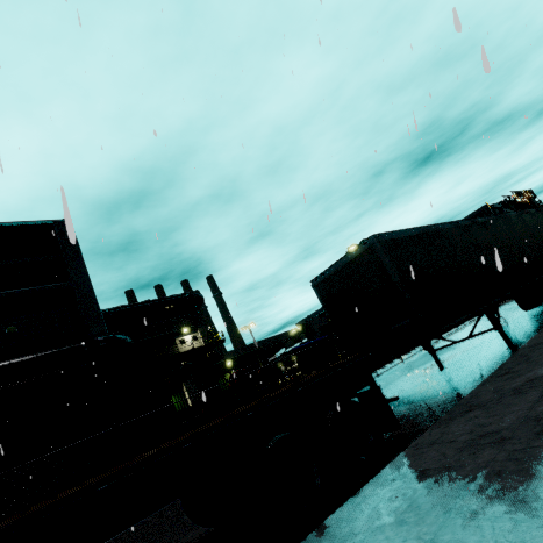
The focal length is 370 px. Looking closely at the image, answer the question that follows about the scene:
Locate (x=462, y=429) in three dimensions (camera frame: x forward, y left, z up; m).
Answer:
(4.36, -2.10, -1.78)

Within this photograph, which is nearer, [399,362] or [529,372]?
[529,372]

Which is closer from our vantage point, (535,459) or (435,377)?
(535,459)

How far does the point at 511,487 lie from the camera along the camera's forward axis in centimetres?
272

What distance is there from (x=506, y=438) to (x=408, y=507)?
4.01 ft

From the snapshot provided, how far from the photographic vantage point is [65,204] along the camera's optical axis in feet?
4.17

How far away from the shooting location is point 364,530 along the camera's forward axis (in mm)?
2967

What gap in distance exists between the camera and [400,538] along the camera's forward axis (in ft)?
8.66

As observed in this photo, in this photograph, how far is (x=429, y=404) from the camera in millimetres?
8597

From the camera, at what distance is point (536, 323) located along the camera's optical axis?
13425 millimetres

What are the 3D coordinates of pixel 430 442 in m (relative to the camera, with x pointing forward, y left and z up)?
(4.38, -1.77, -1.95)

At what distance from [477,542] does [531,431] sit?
5.42ft

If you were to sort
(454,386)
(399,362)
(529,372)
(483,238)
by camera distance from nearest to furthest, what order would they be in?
1. (529,372)
2. (454,386)
3. (483,238)
4. (399,362)

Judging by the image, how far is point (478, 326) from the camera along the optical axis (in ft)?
65.9

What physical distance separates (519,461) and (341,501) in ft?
9.33

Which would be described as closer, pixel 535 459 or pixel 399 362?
pixel 535 459

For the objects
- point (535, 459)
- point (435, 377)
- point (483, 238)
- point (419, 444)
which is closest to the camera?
point (535, 459)

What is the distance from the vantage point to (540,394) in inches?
173

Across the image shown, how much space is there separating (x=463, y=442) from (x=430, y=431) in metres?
0.86

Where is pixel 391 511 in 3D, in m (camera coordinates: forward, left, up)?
(3.11, -0.95, -1.96)

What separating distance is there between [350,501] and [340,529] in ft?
1.75

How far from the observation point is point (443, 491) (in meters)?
3.08

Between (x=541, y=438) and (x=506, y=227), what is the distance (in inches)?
541
